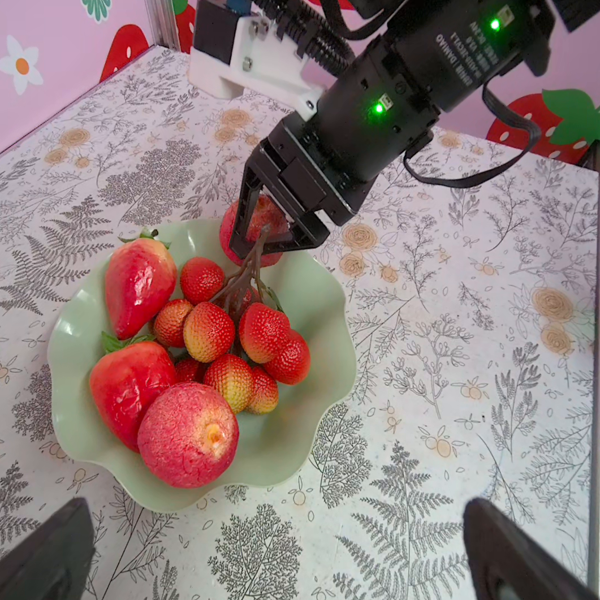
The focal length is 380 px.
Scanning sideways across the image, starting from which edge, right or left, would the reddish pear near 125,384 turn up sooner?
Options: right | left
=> left
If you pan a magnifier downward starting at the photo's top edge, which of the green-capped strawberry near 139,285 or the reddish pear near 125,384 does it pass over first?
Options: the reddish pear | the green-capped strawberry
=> the green-capped strawberry
